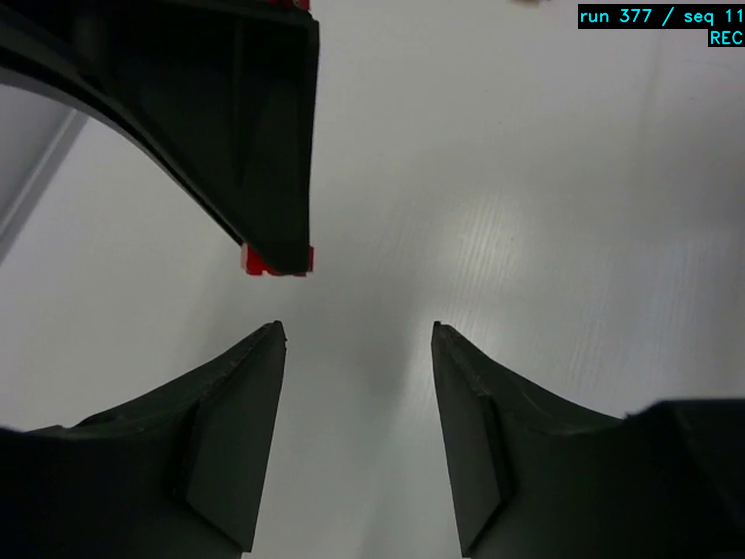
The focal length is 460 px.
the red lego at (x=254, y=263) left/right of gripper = left
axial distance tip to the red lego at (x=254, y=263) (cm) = 2.6
